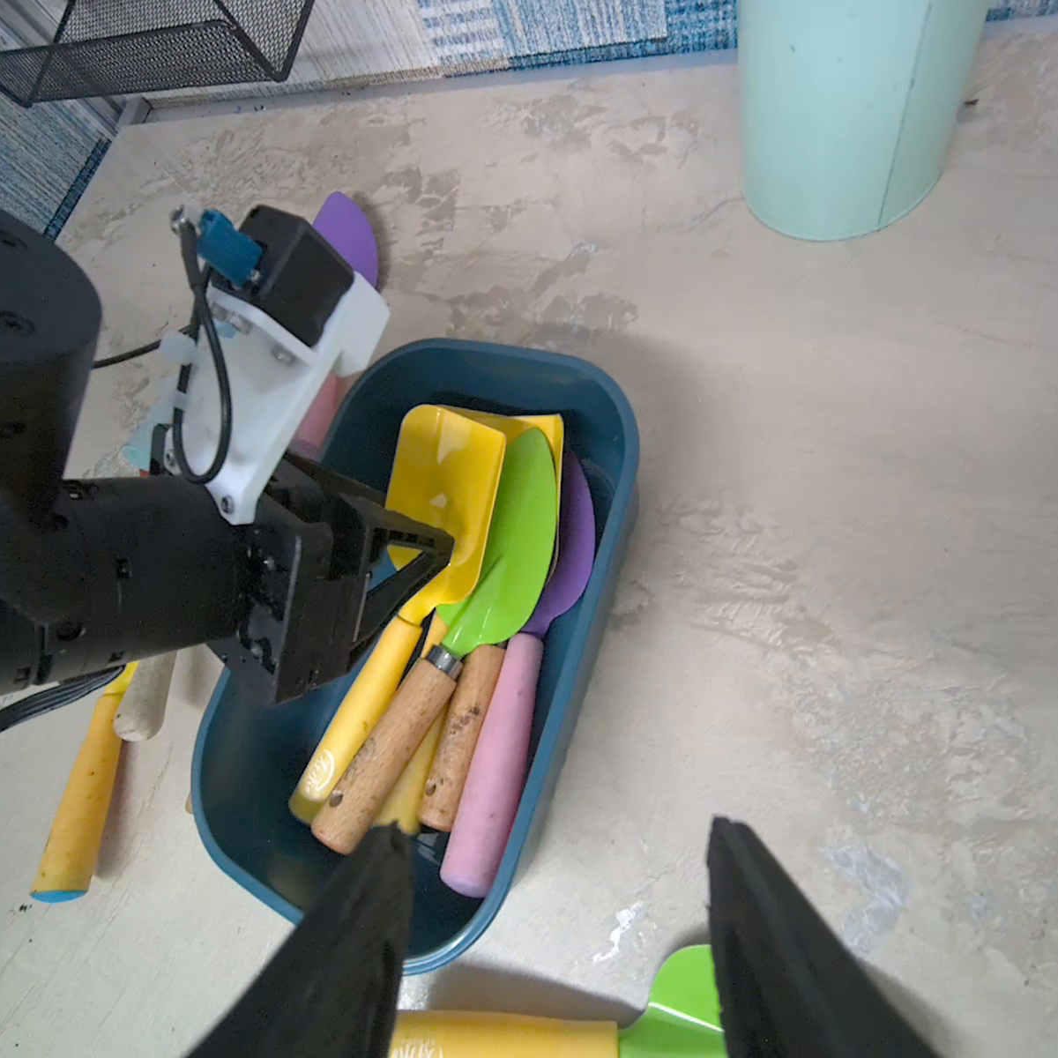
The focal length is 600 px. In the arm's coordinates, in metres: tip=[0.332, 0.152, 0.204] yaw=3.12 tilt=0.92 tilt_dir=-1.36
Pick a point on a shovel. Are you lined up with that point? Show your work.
Shovel: at (449, 460)
Spot straight below the gripper: (681, 833)
Offset right in the picture ≈ -0.092 m
Offset up in the picture ≈ 0.153 m
Picture right, in the arm's axes = (cos(yaw), sin(yaw)) = (cos(3.12), sin(3.12)) = (-1.000, 0.022)
Picture up, in the arm's axes = (-sin(yaw), cos(yaw)) = (-0.022, -1.000)
Move = offset right * picture right + offset up * picture up = -0.092 * (-1.000, 0.022) + 0.153 * (-0.022, -1.000) = (0.089, -0.155) m
New position = tip + move = (0.332, 0.152) + (0.089, -0.155) = (0.421, -0.003) m
Length of the move = sqrt(0.089^2 + (-0.155)^2) = 0.179 m
Lined up (within 0.02 m)? 0.179 >= 0.02, so no
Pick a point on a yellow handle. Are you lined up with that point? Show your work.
Yellow handle: at (366, 699)
Spot straight below the gripper: (681, 833)
Offset right in the picture ≈ -0.145 m
Offset up in the picture ≈ 0.054 m
Picture right, in the arm's axes = (cos(yaw), sin(yaw)) = (cos(3.12), sin(3.12)) = (-1.000, 0.022)
Picture up, in the arm's axes = (-sin(yaw), cos(yaw)) = (-0.022, -1.000)
Move = offset right * picture right + offset up * picture up = -0.145 * (-1.000, 0.022) + 0.054 * (-0.022, -1.000) = (0.144, -0.057) m
New position = tip + move = (0.332, 0.152) + (0.144, -0.057) = (0.476, 0.095) m
Length of the move = sqrt(0.144^2 + (-0.057)^2) = 0.155 m
Lined up (within 0.02 m)? 0.155 >= 0.02, so no
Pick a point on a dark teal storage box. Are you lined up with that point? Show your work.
Dark teal storage box: at (255, 747)
Spot straight below the gripper: (681, 833)
Offset right in the picture ≈ -0.198 m
Offset up in the picture ≈ 0.034 m
Picture right, in the arm's axes = (cos(yaw), sin(yaw)) = (cos(3.12), sin(3.12)) = (-1.000, 0.022)
Picture up, in the arm's axes = (-sin(yaw), cos(yaw)) = (-0.022, -1.000)
Move = offset right * picture right + offset up * picture up = -0.198 * (-1.000, 0.022) + 0.034 * (-0.022, -1.000) = (0.197, -0.038) m
New position = tip + move = (0.332, 0.152) + (0.197, -0.038) = (0.529, 0.114) m
Length of the move = sqrt(0.197^2 + (-0.038)^2) = 0.201 m
Lined up (within 0.02 m)? 0.201 >= 0.02, so no
